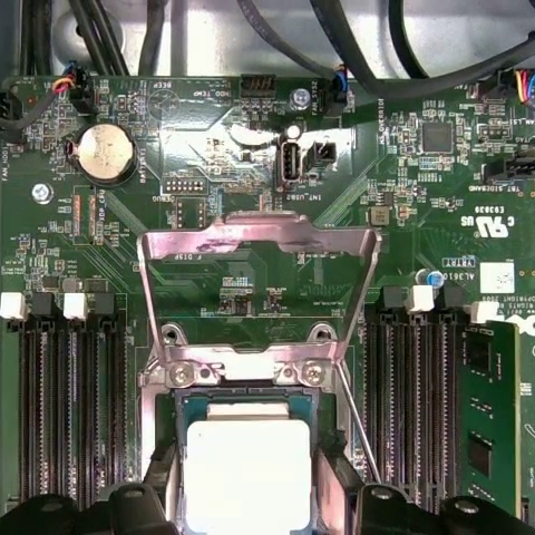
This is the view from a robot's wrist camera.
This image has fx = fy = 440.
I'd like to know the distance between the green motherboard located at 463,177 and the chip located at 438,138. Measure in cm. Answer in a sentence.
The green motherboard located at 463,177 and the chip located at 438,138 are 1.8 cm apart.
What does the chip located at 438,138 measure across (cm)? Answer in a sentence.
A gripper closing on the chip located at 438,138 needs an opening of about 1.2 cm.
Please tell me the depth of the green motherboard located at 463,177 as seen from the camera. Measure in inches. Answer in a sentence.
Seen from the camera, the green motherboard located at 463,177 lies at a depth of 6.5 in.
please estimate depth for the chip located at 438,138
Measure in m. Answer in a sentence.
The estimated depth of the chip located at 438,138 from the camera is 0.165 m.
